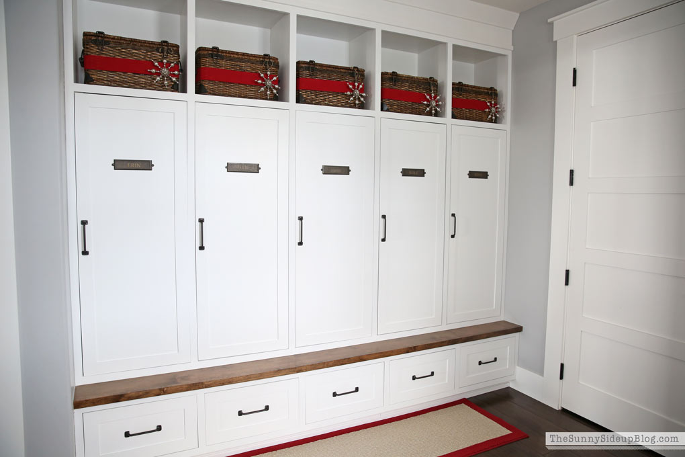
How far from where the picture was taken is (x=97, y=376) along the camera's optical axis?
2150mm

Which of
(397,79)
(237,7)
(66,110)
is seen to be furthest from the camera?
(397,79)

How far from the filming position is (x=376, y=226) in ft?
9.06

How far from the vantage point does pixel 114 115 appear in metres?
2.11

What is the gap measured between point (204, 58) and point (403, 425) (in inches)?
95.5

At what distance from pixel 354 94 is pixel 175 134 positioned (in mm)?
1099

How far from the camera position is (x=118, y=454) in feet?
6.90

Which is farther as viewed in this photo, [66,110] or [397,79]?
[397,79]

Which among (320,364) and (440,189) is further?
(440,189)

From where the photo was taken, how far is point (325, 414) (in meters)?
2.55

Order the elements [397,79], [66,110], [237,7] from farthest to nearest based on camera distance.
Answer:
[397,79]
[237,7]
[66,110]

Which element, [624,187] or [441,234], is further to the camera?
[441,234]

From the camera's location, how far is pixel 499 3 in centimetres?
298

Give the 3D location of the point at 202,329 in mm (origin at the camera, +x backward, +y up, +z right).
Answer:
(-2346, -543, -752)

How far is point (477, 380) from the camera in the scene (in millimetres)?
3086

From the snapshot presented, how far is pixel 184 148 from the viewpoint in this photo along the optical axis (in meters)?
2.25

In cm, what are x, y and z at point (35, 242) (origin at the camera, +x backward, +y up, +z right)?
(-178, -6, -125)

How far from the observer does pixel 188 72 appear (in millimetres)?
2246

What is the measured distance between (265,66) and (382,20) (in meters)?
0.82

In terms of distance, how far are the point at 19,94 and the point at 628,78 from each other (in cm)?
302

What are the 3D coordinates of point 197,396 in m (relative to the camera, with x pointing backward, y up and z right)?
(-2.22, -0.85, -0.73)

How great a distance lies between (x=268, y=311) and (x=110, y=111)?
1.30m

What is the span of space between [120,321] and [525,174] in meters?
2.75
